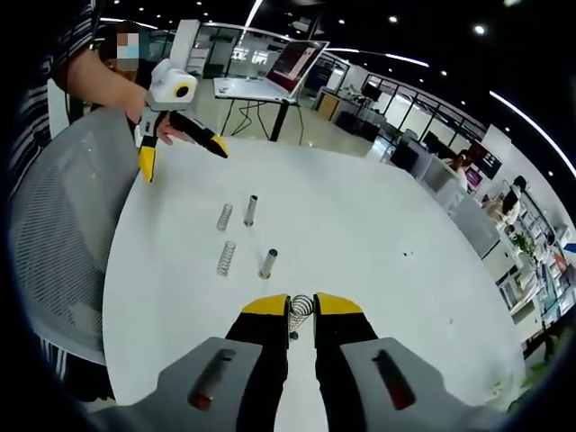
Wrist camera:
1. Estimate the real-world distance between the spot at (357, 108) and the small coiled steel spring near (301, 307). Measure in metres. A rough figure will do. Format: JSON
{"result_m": 5.1}
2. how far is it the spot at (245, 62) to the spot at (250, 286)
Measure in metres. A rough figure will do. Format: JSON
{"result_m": 5.2}
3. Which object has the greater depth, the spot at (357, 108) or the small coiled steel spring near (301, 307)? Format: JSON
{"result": "spot at (357, 108)"}
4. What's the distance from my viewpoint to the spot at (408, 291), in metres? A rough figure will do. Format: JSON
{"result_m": 0.3}
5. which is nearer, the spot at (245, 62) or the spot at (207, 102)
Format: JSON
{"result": "spot at (207, 102)"}
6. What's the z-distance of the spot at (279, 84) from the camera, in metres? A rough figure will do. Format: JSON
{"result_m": 0.6}
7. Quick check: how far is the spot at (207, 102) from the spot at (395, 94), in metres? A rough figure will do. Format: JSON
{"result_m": 5.0}
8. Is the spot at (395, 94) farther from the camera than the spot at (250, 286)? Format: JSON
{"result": true}
